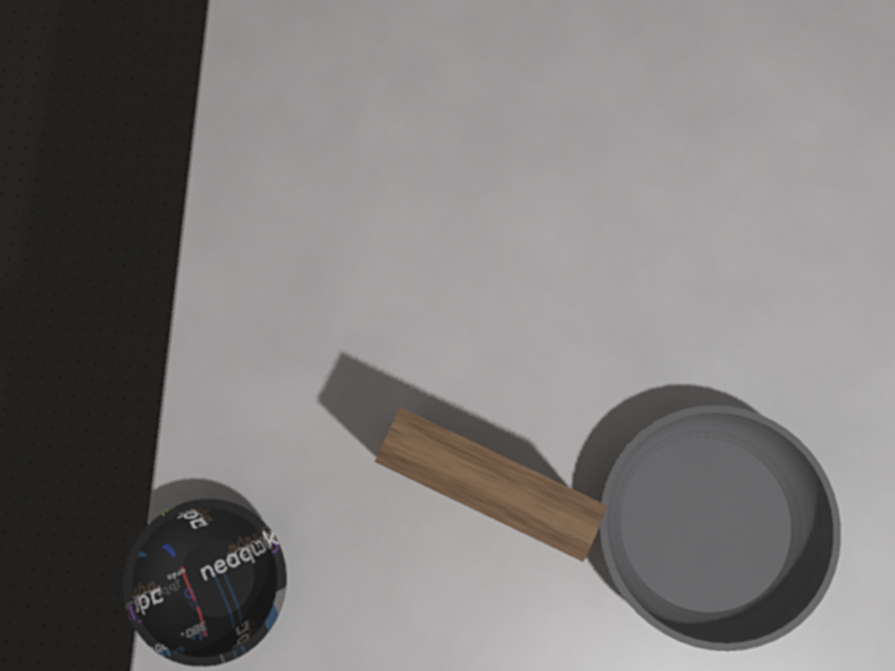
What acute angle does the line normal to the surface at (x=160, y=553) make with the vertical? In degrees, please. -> Roughly 49°
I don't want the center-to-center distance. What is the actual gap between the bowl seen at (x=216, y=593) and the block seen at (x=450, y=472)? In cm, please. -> Roughly 6.8 centimeters
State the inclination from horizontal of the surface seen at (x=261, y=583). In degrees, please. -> Roughly 41°
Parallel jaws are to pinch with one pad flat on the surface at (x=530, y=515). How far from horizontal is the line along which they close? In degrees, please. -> Roughly 90°
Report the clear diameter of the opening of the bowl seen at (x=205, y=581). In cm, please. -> Roughly 7.7 centimeters
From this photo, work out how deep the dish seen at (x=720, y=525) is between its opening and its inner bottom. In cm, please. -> Roughly 2.8 centimeters
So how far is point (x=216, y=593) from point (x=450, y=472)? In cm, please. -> Roughly 16.4 centimeters
